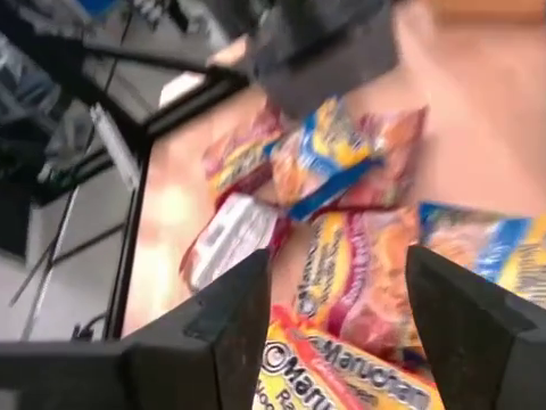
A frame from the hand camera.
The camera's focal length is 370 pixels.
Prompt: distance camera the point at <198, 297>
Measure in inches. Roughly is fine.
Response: 3 in.

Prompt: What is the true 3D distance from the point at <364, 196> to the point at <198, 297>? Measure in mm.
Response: 287 mm.

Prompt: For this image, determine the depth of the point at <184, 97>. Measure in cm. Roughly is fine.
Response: 70 cm.

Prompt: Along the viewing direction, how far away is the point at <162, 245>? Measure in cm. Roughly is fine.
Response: 52 cm.

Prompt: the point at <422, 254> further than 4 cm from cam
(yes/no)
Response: Yes.

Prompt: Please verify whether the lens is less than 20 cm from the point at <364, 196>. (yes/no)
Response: No.

